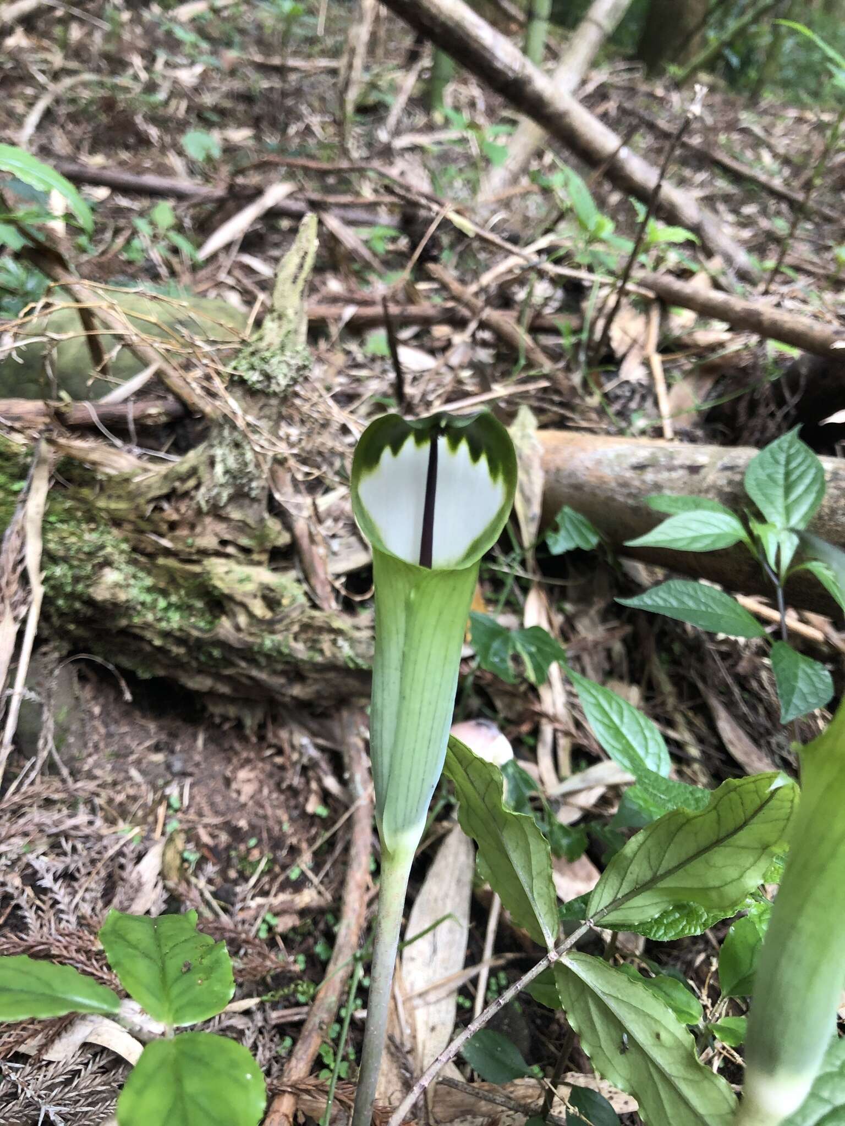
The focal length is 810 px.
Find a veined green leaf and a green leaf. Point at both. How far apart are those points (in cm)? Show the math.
Veined green leaf: at (697, 857), depth ≈ 24.0 cm
Green leaf: at (506, 843), depth ≈ 25.9 cm
Difference across the image ≈ 5.5 cm
Depth difference = 25.9 - 24.0 = 1.9 cm
Straight-line distance = sqrt(difference across the image^2 + depth difference^2) = sqrt(5.5^2 + 1.9^2) = 5.8 cm
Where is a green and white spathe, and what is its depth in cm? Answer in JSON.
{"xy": [423, 587], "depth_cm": 24.1}
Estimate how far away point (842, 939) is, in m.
0.19
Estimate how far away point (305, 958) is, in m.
0.36
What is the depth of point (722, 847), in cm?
23.6
